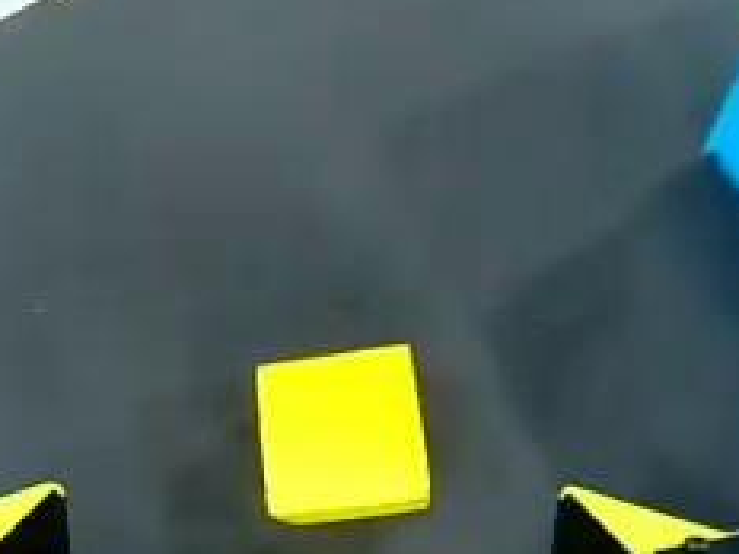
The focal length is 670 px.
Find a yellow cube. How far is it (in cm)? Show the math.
Location: (336, 415)
Opposite edges: (332, 355), (350, 516)
Apparent size = sqrt((350 - 332)^2 + (516 - 355)^2) = 162 px
Physical size: about 3.2 cm
Depth = focal length * physical size / apparent size = 670 * 3.2 / 162 = 13.2 cm
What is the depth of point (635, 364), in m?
0.15
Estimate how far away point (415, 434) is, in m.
0.12
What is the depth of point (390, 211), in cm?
17.8
